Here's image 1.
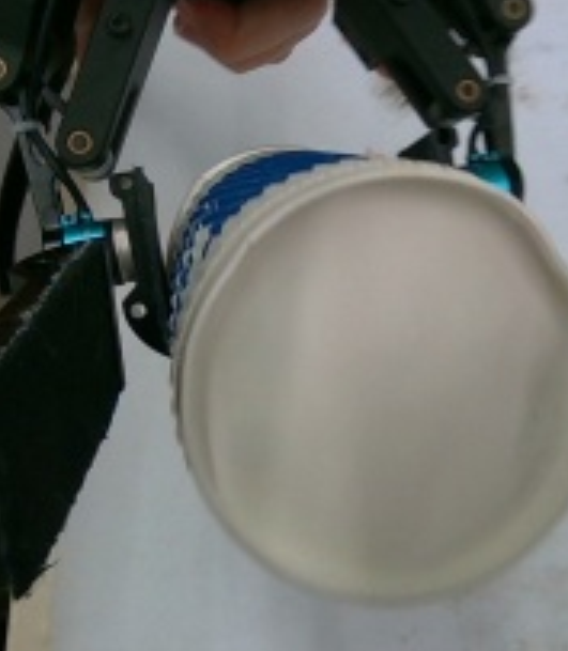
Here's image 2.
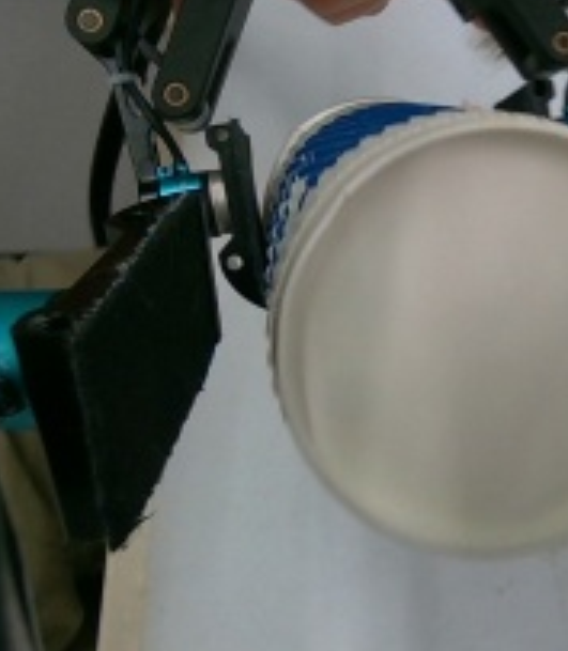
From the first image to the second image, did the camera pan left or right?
Left.
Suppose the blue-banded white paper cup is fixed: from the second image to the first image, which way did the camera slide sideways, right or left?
Right.
